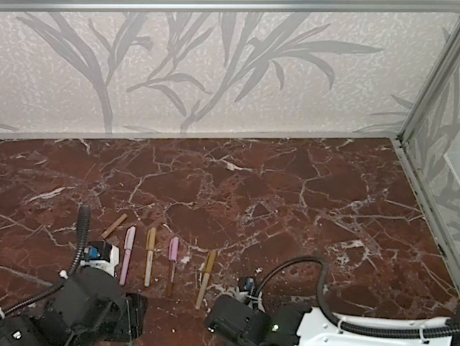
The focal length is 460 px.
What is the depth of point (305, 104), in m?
1.214
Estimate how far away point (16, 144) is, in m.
1.235
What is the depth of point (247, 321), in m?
0.673
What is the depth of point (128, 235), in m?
1.034
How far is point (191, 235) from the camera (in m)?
1.048
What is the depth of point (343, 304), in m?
0.948
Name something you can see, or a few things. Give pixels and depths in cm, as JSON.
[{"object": "tan pen", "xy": [152, 233], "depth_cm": 103.8}, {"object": "brown pen", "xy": [120, 220], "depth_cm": 106.8}]
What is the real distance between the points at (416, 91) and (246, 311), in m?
0.828
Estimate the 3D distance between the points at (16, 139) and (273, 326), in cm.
87.3
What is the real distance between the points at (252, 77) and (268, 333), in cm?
70.0
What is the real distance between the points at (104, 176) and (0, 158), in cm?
27.8
